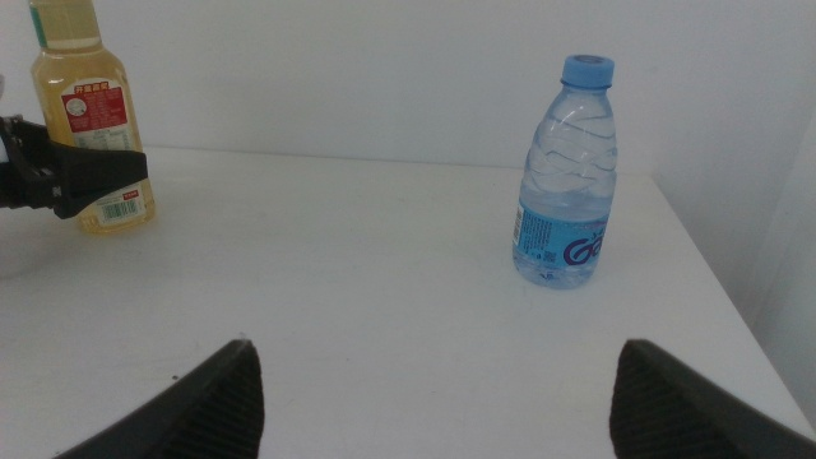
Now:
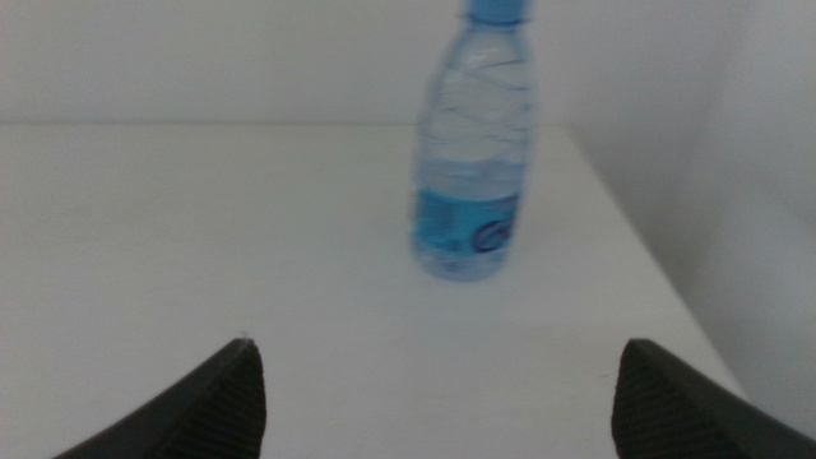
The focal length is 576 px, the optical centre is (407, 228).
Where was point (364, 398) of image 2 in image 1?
[476, 362]
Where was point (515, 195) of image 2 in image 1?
[603, 220]
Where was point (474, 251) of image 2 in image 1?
[566, 263]
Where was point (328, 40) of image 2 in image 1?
[448, 99]
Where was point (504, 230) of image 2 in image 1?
[592, 248]
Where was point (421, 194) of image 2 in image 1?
[524, 214]
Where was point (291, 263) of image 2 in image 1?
[417, 268]
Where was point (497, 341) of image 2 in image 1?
[582, 334]
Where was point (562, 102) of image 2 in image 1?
[648, 154]
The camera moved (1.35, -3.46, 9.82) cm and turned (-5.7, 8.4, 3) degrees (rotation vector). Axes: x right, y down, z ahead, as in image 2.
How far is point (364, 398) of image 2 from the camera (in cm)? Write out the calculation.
Same point in image 1: (476, 362)
Lens distortion: small
Corrected for the turn = (476, 362) rotated by (5.7, -8.4, -3) degrees = (396, 300)
Parallax in y = 300 - 398 = -98 px
Pixels from centre = 300 - 228 = 72 px
Depth = (focal length · move down - pixels from centre · move ahead) / parallax = (576 · (-3.46) - 72 · 9.82) / (-98) = (-1992.96 - 707.04) / (-98) = -2700 / (-98) = 27.6 cm
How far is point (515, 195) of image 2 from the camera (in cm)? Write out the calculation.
Same point in image 1: (603, 220)
Lens distortion: small
Corrected for the turn = (603, 220) rotated by (5.7, -8.4, -3) degrees = (512, 156)
Parallax in y = 156 - 195 = -39 px
Pixels from centre = 156 - 228 = -72 px
Depth = (focal length · move down - pixels from centre · move ahead) / parallax = (576 · (-3.46) - (-72) · 9.82) / (-39) = (-1992.96 - (-707.04)) / (-39) = -1285.92 / (-39) = 33.0 cm
